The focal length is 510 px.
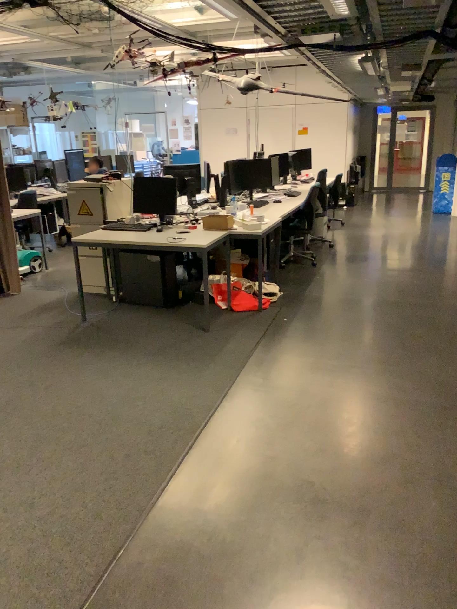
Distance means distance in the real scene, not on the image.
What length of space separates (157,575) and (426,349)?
2.49m

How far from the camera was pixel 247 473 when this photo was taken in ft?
7.73

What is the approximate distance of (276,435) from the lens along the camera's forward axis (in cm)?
266

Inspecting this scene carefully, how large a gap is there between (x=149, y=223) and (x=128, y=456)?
2.73m

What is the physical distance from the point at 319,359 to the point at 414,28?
2194mm

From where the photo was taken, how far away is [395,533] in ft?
6.50

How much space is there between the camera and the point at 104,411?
2.92 meters

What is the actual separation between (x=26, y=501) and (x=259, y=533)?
1022 mm

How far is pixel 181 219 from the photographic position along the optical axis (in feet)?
16.1

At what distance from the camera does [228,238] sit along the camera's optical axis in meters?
4.48

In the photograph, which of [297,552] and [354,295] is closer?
[297,552]

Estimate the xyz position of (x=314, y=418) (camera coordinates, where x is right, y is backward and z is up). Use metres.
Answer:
(0.48, -2.80, -0.67)

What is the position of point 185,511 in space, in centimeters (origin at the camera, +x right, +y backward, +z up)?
(-18, -213, -90)

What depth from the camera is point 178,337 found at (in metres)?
3.98

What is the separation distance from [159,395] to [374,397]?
4.21 feet

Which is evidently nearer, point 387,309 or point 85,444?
point 85,444

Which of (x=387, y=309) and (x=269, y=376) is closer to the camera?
(x=269, y=376)

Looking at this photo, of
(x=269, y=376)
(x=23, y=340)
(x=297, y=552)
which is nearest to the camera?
(x=297, y=552)

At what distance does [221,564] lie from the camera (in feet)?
6.13

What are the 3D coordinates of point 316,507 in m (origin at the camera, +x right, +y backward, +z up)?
(0.38, -2.13, -0.88)

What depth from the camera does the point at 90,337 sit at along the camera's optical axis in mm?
4008

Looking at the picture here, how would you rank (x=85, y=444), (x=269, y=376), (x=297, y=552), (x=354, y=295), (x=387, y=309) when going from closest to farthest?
(x=297, y=552) < (x=85, y=444) < (x=269, y=376) < (x=387, y=309) < (x=354, y=295)

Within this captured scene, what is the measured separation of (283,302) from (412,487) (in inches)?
105
